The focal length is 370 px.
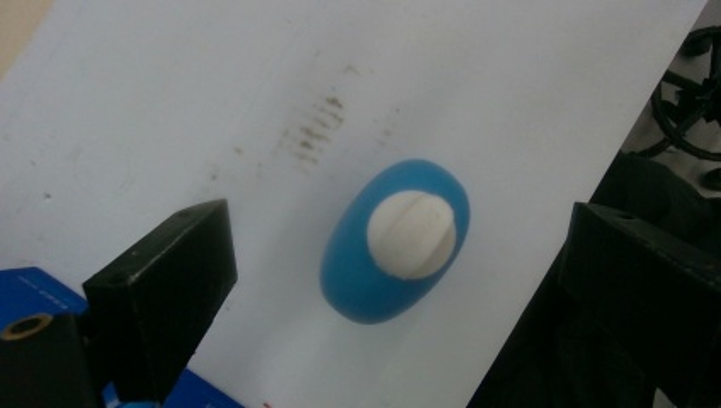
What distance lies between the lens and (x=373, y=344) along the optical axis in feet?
1.050

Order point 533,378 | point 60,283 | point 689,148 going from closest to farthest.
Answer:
point 60,283 → point 533,378 → point 689,148

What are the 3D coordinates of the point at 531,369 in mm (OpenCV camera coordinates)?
(194, 188, 417)

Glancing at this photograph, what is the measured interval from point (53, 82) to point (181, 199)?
0.157 m

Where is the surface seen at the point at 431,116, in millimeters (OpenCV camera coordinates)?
(62, -78, 328)

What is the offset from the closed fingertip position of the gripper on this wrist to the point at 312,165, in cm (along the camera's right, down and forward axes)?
(-5.3, -4.1, 21.2)

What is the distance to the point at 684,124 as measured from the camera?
105.6cm

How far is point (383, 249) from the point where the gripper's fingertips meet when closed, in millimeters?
22

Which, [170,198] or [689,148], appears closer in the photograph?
[170,198]

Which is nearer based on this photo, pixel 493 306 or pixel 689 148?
pixel 493 306

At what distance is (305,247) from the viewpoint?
1.060 ft

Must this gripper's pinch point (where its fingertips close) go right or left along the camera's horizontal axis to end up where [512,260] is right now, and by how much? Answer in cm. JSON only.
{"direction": "right", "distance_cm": 12.4}

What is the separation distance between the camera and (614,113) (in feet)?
1.080

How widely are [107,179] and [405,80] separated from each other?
0.912 feet

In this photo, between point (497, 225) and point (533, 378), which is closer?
point (497, 225)

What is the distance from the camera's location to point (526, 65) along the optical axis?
12.98 inches

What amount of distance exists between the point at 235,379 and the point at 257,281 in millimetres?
87

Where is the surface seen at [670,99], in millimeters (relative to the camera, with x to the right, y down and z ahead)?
(941, -319, 1112)

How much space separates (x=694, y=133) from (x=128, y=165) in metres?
1.456

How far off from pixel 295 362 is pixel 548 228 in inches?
9.90

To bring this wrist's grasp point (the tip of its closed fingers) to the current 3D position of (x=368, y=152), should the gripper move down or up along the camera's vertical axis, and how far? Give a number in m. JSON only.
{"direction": "up", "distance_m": 0.054}

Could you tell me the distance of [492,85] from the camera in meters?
0.329

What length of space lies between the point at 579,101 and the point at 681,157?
1104 mm

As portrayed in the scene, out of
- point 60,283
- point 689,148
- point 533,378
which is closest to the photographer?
point 60,283

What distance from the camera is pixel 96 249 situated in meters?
0.322

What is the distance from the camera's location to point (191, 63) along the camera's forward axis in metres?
0.328

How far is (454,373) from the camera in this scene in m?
0.320
